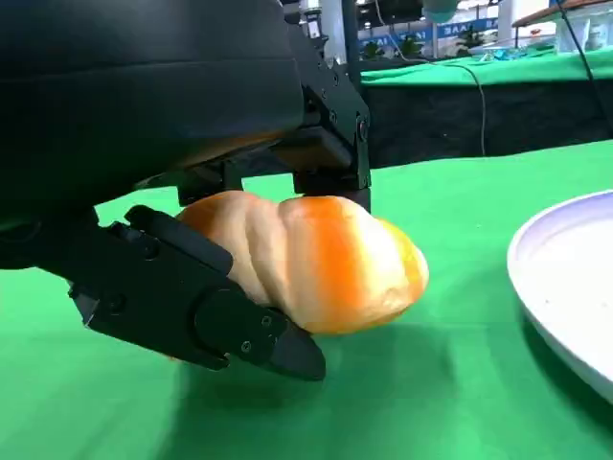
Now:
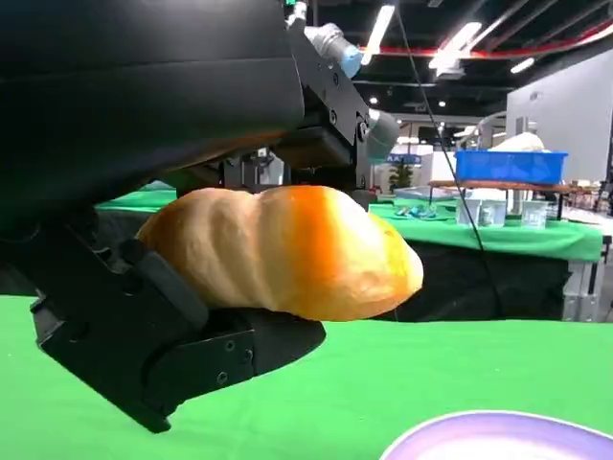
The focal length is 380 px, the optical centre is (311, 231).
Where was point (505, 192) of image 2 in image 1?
out of view
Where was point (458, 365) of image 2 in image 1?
[583, 177]
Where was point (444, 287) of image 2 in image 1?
[543, 132]
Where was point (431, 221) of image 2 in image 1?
[523, 59]
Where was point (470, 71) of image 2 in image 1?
out of view
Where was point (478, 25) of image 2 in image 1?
out of view
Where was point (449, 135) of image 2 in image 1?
out of view
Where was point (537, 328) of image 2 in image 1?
out of view
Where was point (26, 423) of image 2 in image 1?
hidden
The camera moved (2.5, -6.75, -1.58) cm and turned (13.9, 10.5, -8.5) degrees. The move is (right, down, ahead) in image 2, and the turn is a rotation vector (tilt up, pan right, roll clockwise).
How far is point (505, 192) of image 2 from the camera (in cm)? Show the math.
Match in image 1: out of view, so can't triangulate
Depth by eye ≈ 86.3 cm
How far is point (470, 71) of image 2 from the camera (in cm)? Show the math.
Match in image 1: out of view, so can't triangulate
Depth by eye ≈ 507.7 cm
